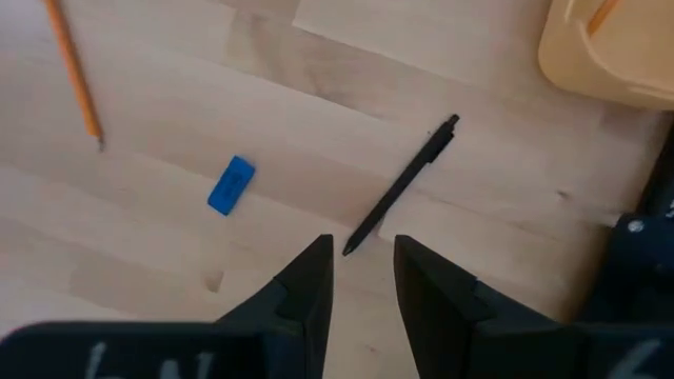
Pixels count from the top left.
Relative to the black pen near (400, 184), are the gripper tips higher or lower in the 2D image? lower
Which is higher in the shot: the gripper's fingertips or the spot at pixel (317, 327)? the gripper's fingertips
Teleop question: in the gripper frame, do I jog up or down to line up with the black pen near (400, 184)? down
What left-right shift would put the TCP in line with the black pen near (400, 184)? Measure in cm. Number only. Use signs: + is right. +4.0
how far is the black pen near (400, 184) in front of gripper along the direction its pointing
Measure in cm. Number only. 16.7
